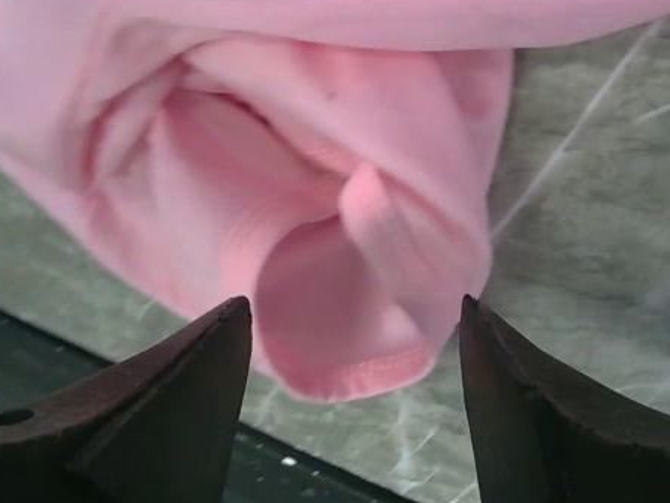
**How far from the camera would you say the pink t-shirt seen at (334, 110) is, in centimeters?**
Depth: 14.6 cm.

**Which has the larger distance to the camera, the spot at pixel (175, 217) or the spot at pixel (3, 382)?**
The spot at pixel (3, 382) lies farther out.

**Between the spot at pixel (36, 111) and the spot at pixel (71, 497), which is further from where the shot was taken?**
The more distant is the spot at pixel (36, 111).

**The spot at pixel (57, 77) is how far from the pink t-shirt seen at (334, 110), in centimeters?**
Around 8.1 cm, point to point.

